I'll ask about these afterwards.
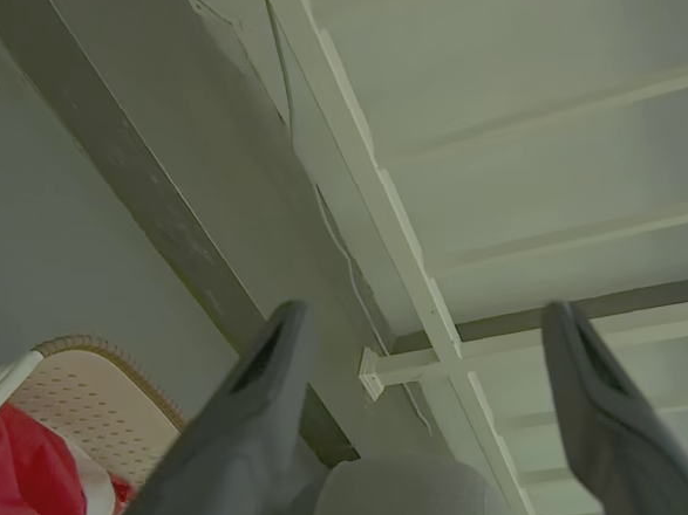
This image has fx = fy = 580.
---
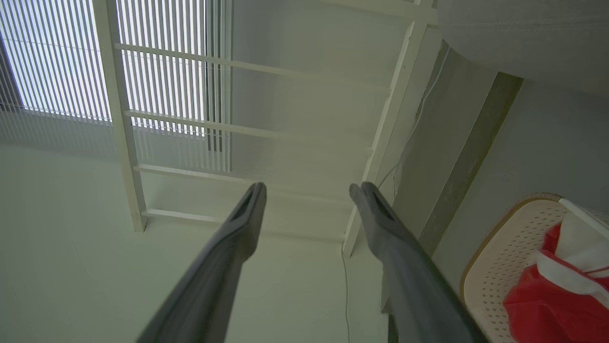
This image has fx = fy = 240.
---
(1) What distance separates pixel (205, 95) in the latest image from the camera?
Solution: About 80.2 cm.
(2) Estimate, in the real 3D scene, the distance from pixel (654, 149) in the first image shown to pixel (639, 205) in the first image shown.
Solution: About 11.1 cm.
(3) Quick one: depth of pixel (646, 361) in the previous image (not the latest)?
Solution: Roughly 105.8 cm from the viewpoint.
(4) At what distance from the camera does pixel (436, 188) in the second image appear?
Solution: Around 69.3 cm.
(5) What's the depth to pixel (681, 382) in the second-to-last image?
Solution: Close to 103.3 cm.
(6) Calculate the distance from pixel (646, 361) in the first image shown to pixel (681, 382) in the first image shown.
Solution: That's roughly 7.6 cm.
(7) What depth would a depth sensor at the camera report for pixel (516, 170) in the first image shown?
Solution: Close to 101.5 cm.
